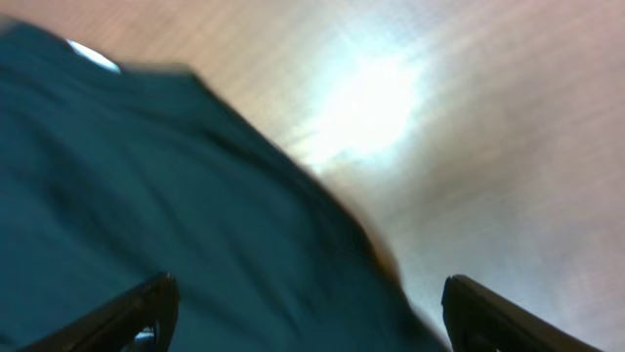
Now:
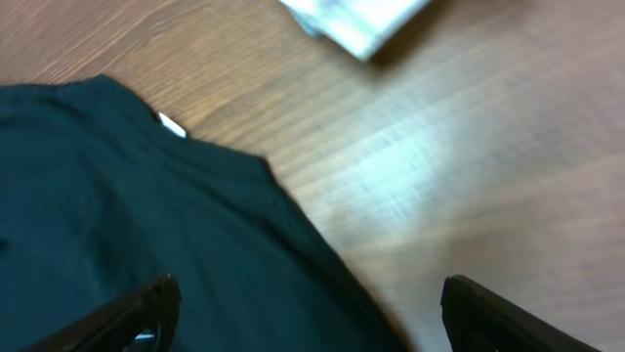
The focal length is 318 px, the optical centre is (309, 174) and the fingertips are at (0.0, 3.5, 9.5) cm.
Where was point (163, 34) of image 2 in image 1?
out of view
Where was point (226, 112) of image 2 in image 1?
[140, 26]
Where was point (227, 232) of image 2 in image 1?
[174, 150]
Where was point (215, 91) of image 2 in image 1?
[122, 5]
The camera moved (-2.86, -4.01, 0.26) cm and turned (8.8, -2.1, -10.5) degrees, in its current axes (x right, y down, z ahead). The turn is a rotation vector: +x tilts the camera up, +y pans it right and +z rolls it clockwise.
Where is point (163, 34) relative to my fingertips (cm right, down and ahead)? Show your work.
Match in image 1: out of view, so can't triangulate
Depth ≈ 25.0 cm
Right of the camera ≈ -11.6 cm
Down from the camera ≈ -11.1 cm
From the fingertips = (right, down, depth) - fingertips = (-11.6, -11.1, 25.0) - (0.0, 3.5, 9.5) = (-11.6, -14.6, 15.5) cm
Would the fingertips close on that exact spot? no
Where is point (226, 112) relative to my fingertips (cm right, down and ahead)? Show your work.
Match in image 1: (140, 26)
Lens distortion: small
Corrected for the turn = (140, 26) rotated by (-8.8, 2.1, 10.5) degrees = (187, 59)
Shift in y = 59 - 112 = -53 px
Pixels from centre = 59 - 174 = -115 px
Depth = (focal length × move down - pixels from centre × move ahead) / shift = (318 × (-4.01) - (-115) × 0.26) / (-53) = (-1275.18 - (-29.9)) / (-53) = -1245.28 / (-53) = 23.5 cm
Right of the camera = (x - centre x) × depth / focal length = (226 - 309) × 23.5 / 318 = -6.1 cm
Down from the camera = (y - centre y) × depth / focal length = (112 - 174) × 23.5 / 318 = -4.6 cm
From the fingertips = (right, down, depth) - fingertips = (-6.1, -4.6, 23.5) - (0.0, 3.5, 9.5) = (-6.1, -8.1, 14.0) cm
Would the fingertips close on that exact spot? no
